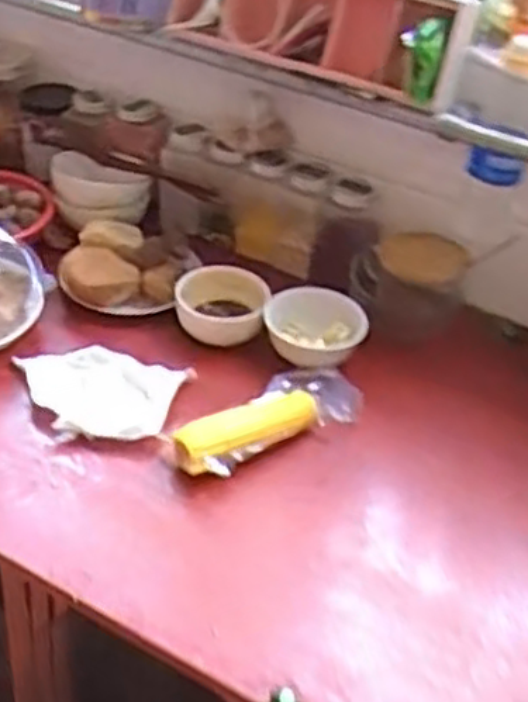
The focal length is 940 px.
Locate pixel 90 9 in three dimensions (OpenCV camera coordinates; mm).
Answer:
(-199, -394, 1059)

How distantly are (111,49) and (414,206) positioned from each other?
0.411 meters

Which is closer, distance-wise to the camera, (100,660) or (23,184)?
(100,660)

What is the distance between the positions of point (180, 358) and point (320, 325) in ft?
0.512

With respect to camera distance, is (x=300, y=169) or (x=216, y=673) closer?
(x=216, y=673)

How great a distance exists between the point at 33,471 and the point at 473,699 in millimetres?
435

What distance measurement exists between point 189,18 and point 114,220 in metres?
0.254

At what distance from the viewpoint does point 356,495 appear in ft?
3.006

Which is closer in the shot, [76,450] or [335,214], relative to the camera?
[76,450]

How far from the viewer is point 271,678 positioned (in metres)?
0.745

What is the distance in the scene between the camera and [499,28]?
987 millimetres

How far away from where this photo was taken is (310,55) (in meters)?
0.992

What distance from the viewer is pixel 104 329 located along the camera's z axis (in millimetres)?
1042

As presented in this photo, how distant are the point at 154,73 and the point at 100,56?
0.078 metres

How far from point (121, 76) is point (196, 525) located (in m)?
0.586

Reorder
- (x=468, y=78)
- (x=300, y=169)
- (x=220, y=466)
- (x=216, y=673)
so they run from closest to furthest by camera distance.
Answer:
(x=216, y=673), (x=220, y=466), (x=468, y=78), (x=300, y=169)

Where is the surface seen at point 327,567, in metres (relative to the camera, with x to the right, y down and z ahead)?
(0.055, 0.189, 0.837)

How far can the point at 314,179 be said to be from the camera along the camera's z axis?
1091 millimetres

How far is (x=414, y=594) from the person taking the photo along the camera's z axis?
0.830 metres

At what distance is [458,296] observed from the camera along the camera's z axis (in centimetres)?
108.6

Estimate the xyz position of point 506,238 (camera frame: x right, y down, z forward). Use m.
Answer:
(0.268, -0.125, 1.035)

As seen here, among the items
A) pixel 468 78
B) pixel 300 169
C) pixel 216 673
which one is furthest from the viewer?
pixel 300 169

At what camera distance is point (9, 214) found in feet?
3.735
